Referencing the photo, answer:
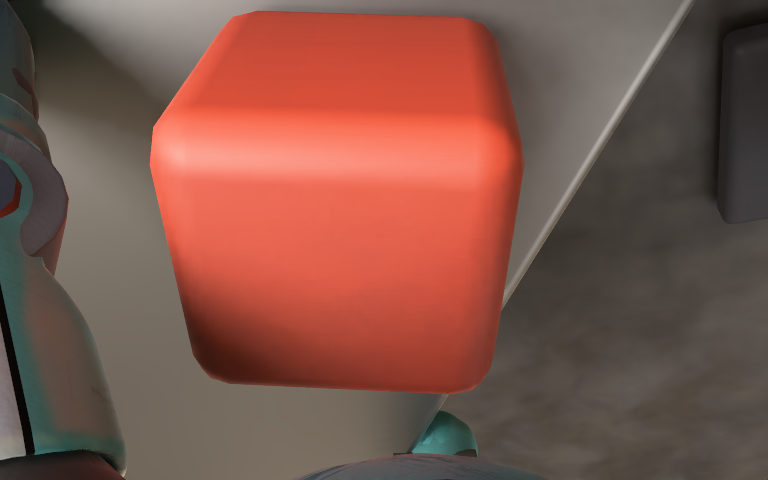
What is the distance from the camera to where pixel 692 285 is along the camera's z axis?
0.32m

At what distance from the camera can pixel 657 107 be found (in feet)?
0.83

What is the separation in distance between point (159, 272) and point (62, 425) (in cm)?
7.6

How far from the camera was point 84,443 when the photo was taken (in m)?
0.06

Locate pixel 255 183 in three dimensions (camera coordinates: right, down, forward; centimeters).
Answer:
(-1.4, -0.6, 7.0)

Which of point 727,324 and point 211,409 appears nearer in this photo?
point 211,409

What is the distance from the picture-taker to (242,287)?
0.260 feet

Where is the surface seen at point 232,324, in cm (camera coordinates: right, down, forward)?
(-1.9, 1.1, 8.3)

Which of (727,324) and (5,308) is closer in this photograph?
(5,308)

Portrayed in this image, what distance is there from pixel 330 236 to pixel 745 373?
36.5 cm

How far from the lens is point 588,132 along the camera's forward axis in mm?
111

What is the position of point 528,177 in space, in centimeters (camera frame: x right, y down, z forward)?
(2.5, -1.1, 11.7)

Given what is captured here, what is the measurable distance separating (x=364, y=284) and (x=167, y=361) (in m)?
0.09

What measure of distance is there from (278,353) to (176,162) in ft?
0.09

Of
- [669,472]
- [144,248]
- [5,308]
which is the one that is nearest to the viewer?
[5,308]

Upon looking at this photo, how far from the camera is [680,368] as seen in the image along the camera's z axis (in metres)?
0.37

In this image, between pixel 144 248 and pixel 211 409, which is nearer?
pixel 144 248

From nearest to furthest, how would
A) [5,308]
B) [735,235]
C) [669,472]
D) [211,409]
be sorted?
[5,308]
[211,409]
[735,235]
[669,472]

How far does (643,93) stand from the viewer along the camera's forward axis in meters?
0.25

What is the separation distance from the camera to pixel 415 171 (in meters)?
0.07

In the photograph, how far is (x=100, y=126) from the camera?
11.5 centimetres

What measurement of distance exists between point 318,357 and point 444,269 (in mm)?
22
